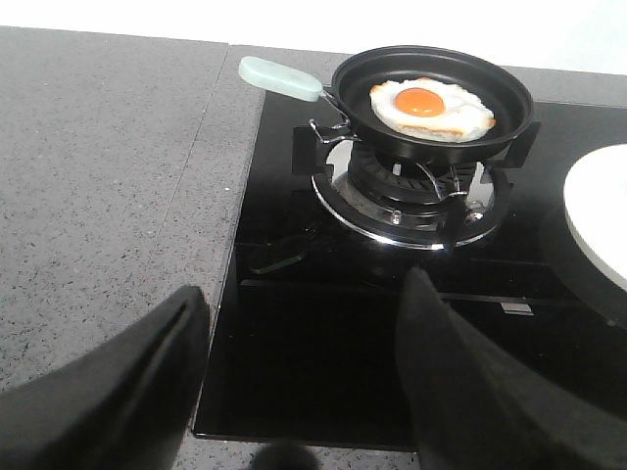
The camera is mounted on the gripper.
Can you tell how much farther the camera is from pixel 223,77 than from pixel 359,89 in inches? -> 5.7in.
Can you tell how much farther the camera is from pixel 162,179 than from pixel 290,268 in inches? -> 2.8in.
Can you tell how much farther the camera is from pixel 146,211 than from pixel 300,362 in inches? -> 3.9in.
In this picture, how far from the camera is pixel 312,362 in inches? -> 12.1in.
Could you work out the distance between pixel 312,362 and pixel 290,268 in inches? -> 3.1in.
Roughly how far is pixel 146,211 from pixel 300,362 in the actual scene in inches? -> 7.5in.
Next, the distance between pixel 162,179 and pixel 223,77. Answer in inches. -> 7.8in.
